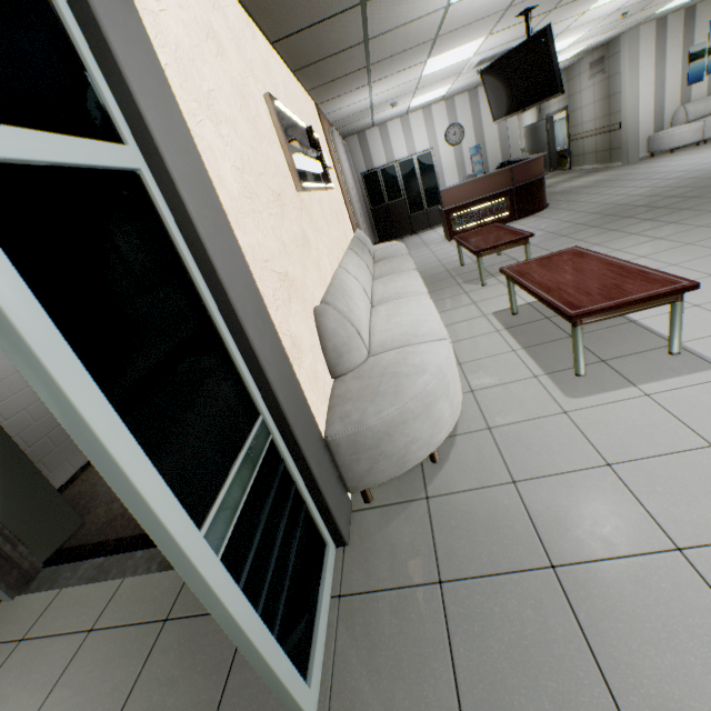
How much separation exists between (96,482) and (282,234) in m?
3.14

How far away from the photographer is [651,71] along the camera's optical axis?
974 cm

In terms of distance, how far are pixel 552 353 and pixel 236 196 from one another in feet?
8.95

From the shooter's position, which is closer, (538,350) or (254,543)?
(254,543)

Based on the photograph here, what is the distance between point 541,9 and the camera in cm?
541

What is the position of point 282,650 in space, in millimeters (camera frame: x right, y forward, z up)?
(-259, 1264, -1048)

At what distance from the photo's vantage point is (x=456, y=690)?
1.31 meters

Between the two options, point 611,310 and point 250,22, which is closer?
point 611,310

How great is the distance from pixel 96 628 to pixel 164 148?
254cm

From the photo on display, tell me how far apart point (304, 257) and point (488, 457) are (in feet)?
6.45

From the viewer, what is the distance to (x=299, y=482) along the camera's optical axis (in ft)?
5.78

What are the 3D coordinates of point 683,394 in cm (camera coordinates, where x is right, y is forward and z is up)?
(203, 220, -24)

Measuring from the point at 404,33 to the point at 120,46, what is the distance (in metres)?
4.83

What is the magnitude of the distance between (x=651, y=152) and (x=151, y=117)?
14.1m

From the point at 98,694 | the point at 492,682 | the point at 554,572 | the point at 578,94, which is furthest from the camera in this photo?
the point at 578,94

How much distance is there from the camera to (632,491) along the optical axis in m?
1.76

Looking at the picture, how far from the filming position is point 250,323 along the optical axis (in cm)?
151

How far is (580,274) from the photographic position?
9.82 feet

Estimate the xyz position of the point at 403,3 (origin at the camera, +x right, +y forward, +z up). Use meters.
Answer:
(0.51, 3.75, 3.71)

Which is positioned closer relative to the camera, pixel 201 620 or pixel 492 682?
pixel 492 682

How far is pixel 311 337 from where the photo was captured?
7.97ft

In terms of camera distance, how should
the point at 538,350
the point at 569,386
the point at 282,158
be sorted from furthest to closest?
the point at 538,350
the point at 282,158
the point at 569,386

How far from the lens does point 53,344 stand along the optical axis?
752 millimetres
